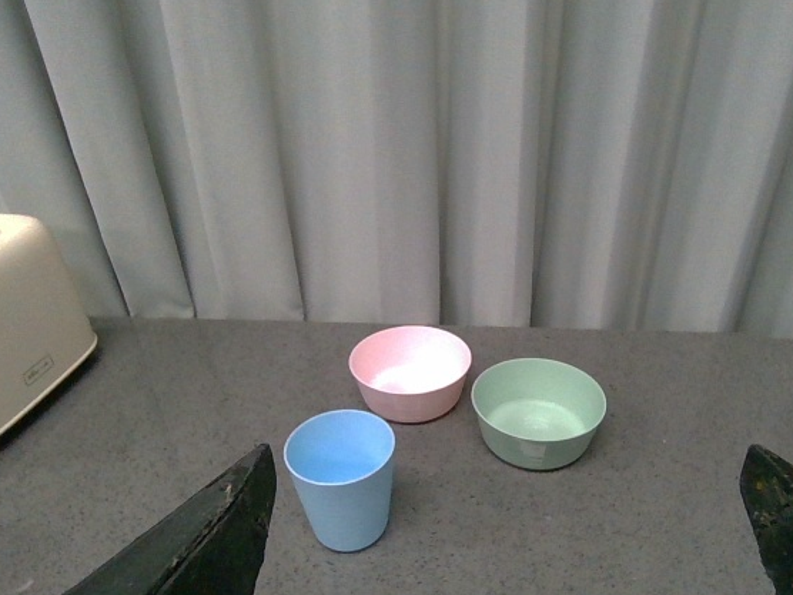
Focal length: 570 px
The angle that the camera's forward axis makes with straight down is 64°.
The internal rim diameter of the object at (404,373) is 5 inches.
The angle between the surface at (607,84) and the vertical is 2°.
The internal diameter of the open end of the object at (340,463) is 3 inches.
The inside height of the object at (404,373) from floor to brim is 2 inches.
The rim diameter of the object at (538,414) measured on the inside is 4 inches.
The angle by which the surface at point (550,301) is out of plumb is 1°.
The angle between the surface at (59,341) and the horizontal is 89°.
